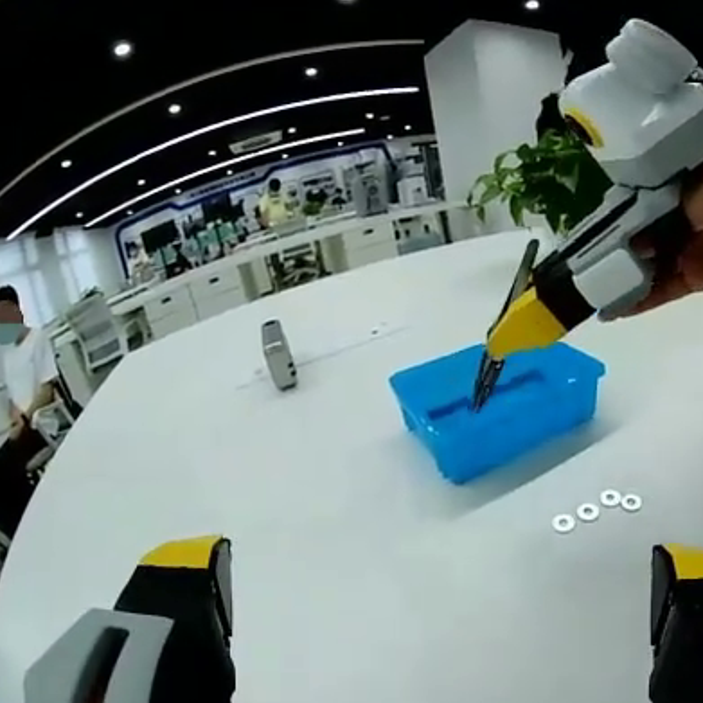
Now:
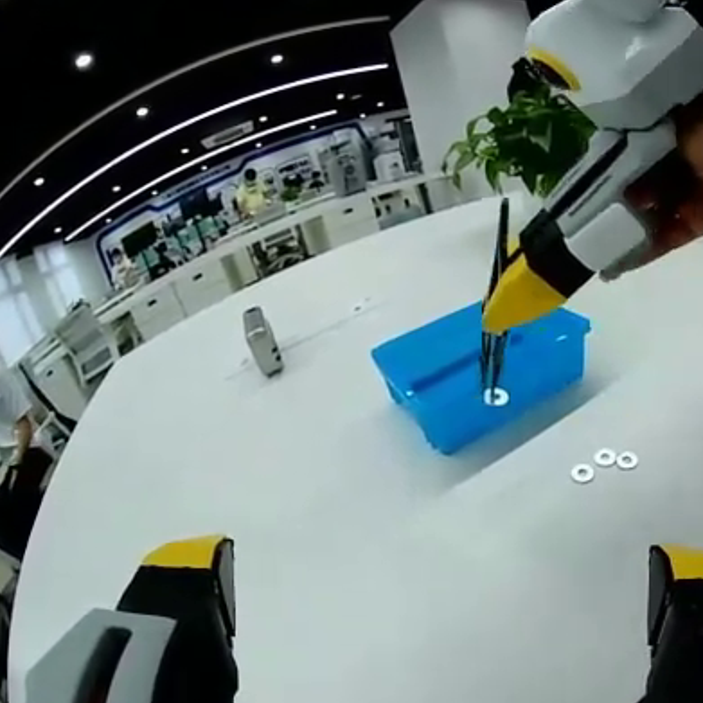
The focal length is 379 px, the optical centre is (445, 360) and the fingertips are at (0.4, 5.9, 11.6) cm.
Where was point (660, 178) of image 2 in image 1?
[662, 232]
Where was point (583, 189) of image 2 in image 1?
[594, 235]
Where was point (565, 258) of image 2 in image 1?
[572, 295]
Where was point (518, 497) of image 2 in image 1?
[525, 530]
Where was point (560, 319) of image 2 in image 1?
[574, 360]
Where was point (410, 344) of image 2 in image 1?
[428, 373]
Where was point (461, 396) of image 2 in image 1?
[474, 428]
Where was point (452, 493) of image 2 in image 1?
[461, 521]
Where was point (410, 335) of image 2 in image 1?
[429, 365]
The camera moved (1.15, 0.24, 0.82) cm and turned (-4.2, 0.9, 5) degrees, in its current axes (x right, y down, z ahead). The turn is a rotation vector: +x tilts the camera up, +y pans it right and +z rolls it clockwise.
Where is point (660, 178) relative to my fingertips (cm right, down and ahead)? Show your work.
Match in image 1: (662, 232)
Lens distortion: too large to triangulate
Estimated depth ≈ 12.1 cm
Right of the camera ≈ 8.6 cm
Down from the camera ≈ -7.3 cm
Offset = (right, down, depth) − fingertips = (8.6, -7.3, 12.1) − (0.4, 5.9, 11.6) = (8.2, -13.2, 0.5) cm
Would the fingertips close on that exact spot? no
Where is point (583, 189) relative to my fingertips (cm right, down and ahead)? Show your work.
Match in image 1: (594, 235)
Lens distortion: too large to triangulate
Estimated depth ≈ 16.9 cm
Right of the camera ≈ 7.0 cm
Down from the camera ≈ -8.7 cm
Offset = (right, down, depth) − fingertips = (7.0, -8.7, 16.9) − (0.4, 5.9, 11.6) = (6.6, -14.6, 5.3) cm
Would the fingertips close on that exact spot? no
